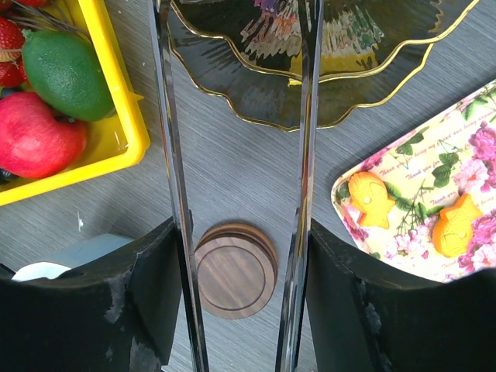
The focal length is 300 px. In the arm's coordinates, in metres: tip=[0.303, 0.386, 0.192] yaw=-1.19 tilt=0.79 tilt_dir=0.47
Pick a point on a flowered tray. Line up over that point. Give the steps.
Flowered tray: at (443, 160)
Going straight down, the gripper lands at: (261, 188)
Gap right in the image ≈ 0.179 m
Gap up in the image ≈ 0.030 m
Image right, in the arm's axes = (cos(yaw), sin(yaw)) = (cos(-1.19), sin(-1.19)) = (0.372, -0.928)
Image up, in the arm's axes = (-sin(yaw), cos(yaw)) = (0.928, 0.372)
Move = gap right × image right + gap up × image up = 0.179 × (0.372, -0.928) + 0.030 × (0.928, 0.372) = (0.094, -0.155) m
New position = tip + move = (0.303, 0.386) + (0.094, -0.155) = (0.397, 0.231) m
Length of the move = √(0.094² + (-0.155)²) = 0.181 m
Lined up to begin with (within 0.02 m)? 0.181 ≥ 0.02, so no
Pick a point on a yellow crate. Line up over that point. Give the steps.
Yellow crate: at (118, 145)
Going straight down, the gripper lands at: (261, 188)
Gap right in the image ≈ -0.150 m
Gap up in the image ≈ 0.044 m
Image right, in the arm's axes = (cos(yaw), sin(yaw)) = (cos(-1.19), sin(-1.19)) = (0.372, -0.928)
Image up, in the arm's axes = (-sin(yaw), cos(yaw)) = (0.928, 0.372)
Move = gap right × image right + gap up × image up = -0.150 × (0.372, -0.928) + 0.044 × (0.928, 0.372) = (-0.015, 0.156) m
New position = tip + move = (0.303, 0.386) + (-0.015, 0.156) = (0.288, 0.542) m
Length of the move = √((-0.015)² + 0.156²) = 0.157 m
Lined up to begin with (within 0.02 m)? 0.157 ≥ 0.02, so no
